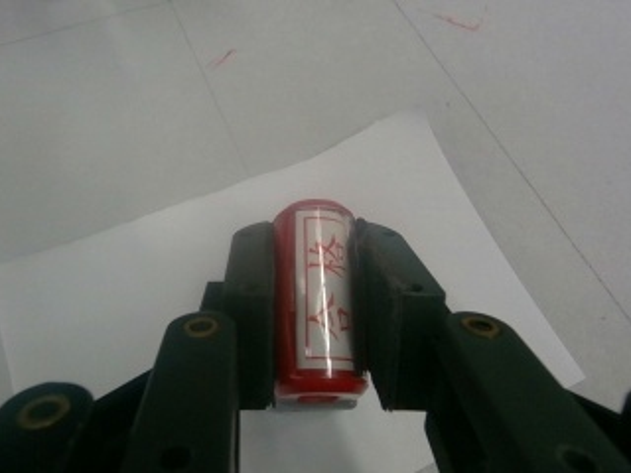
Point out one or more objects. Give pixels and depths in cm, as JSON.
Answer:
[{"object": "paper", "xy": [154, 286], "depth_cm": 12.9}, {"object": "stamp", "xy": [318, 296], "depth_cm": 9.3}]

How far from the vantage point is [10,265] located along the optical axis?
4.97 inches

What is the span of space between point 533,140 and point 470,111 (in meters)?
0.025

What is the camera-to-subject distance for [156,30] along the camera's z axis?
0.565 ft

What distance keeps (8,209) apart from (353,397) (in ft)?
0.415

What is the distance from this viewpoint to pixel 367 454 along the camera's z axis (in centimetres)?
11.8

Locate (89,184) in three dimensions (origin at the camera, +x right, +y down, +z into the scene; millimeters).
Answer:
(-78, -18, 141)

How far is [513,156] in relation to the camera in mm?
165

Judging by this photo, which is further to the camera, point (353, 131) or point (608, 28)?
point (608, 28)

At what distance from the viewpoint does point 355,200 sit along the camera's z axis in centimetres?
14.7

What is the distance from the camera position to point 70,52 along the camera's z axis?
163 millimetres

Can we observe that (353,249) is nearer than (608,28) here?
Yes

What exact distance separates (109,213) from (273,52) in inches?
3.64

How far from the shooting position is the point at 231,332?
6.9 centimetres

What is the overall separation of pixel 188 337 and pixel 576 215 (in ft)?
0.473

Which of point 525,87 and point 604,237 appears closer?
point 604,237

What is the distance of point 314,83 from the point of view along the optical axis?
16.9cm

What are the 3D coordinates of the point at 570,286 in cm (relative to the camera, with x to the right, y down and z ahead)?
(8.1, 1.6, 14.5)
